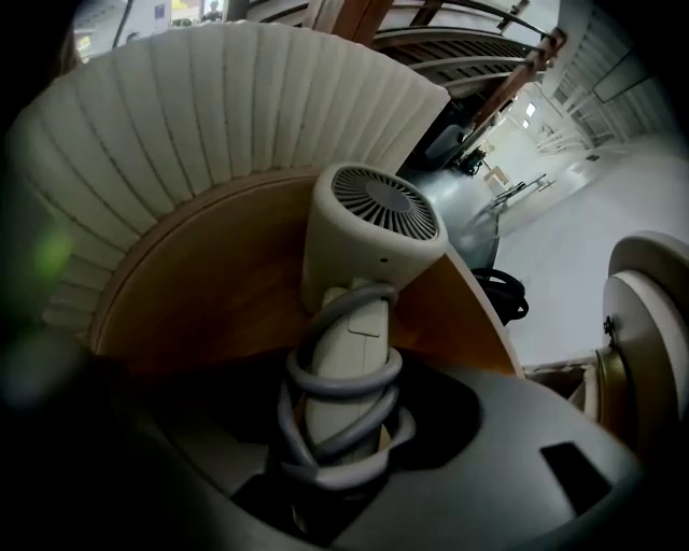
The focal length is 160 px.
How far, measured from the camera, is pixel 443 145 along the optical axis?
3.922 feet

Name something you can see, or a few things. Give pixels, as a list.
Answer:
- curved drawer (204,291)
- grey rubbery cord (342,384)
- cream plastic hair dryer (371,231)

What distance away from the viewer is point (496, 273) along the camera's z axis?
2.081 feet

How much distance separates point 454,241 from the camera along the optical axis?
1.286m

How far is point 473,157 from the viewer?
6.671ft

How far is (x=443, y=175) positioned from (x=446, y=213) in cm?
81.2

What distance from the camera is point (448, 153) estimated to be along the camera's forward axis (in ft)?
4.414

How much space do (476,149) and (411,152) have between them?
1.882 meters

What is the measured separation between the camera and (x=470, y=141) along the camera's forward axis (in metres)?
1.484

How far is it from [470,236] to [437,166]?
35.99 inches

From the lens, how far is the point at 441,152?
4.240ft

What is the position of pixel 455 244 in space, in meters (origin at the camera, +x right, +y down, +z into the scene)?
(0.972, -0.246, 1.273)

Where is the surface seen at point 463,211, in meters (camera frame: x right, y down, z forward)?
(1.388, -0.723, 1.616)

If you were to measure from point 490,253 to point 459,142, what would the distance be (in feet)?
4.013

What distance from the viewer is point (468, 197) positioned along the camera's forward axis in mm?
1876
